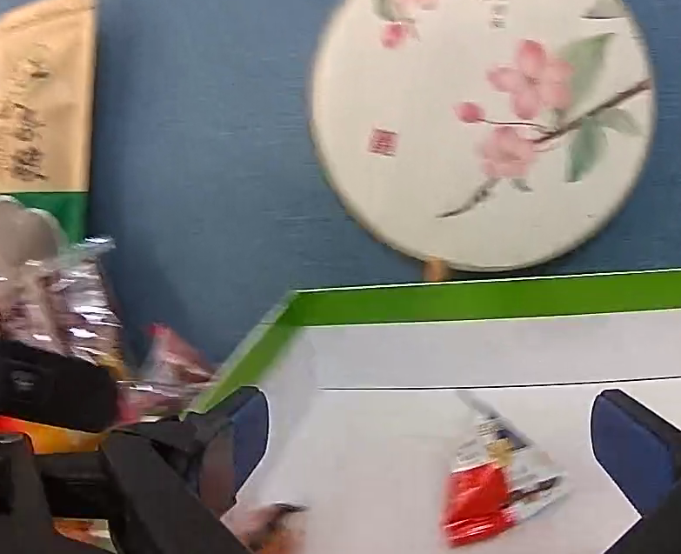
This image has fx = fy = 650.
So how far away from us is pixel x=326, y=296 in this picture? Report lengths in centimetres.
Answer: 37.1 centimetres, roughly.
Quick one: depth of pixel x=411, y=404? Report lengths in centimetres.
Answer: It's roughly 36.1 centimetres from the lens.
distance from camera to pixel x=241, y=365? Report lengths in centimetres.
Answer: Around 31.4 centimetres.
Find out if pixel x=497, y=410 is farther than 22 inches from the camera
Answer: no
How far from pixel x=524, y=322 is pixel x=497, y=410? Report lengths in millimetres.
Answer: I get 50 millimetres.
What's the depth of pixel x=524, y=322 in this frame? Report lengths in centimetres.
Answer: Roughly 34.3 centimetres from the viewpoint.
